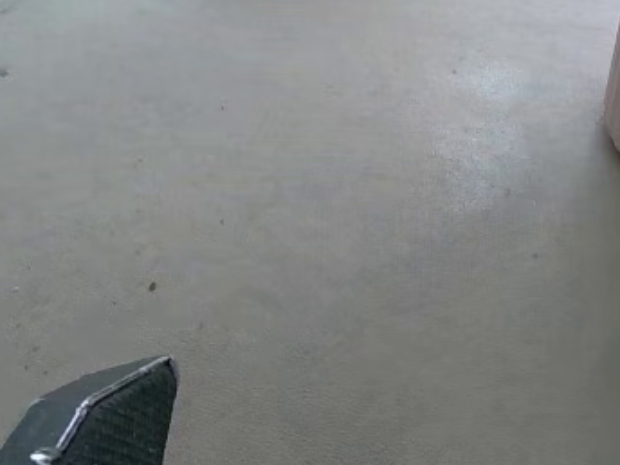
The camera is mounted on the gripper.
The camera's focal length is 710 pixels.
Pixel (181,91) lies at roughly 0.197 m from the camera.
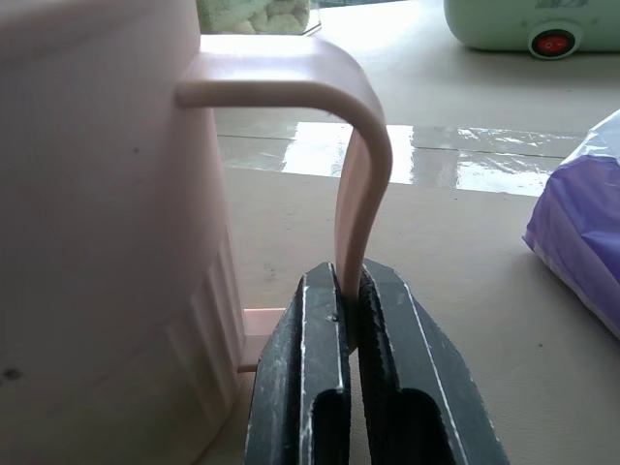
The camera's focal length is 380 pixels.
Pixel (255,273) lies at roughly 0.142 m from the camera.
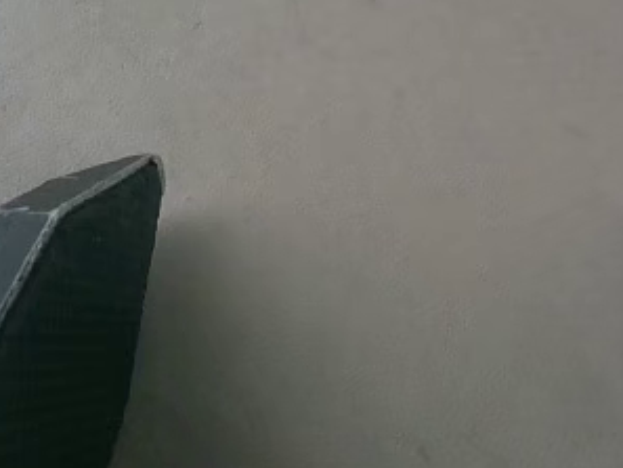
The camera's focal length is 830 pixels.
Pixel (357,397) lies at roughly 0.097 m from the camera.
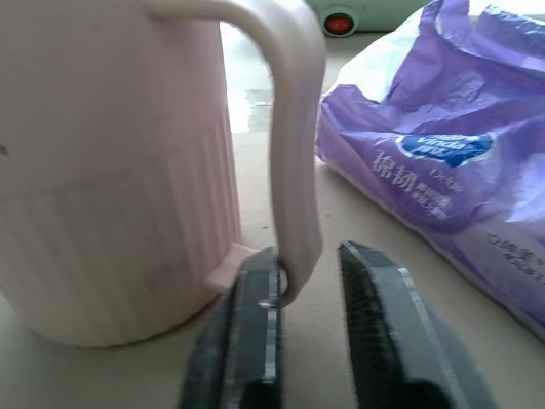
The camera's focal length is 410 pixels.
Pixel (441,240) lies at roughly 0.130 m from the camera.
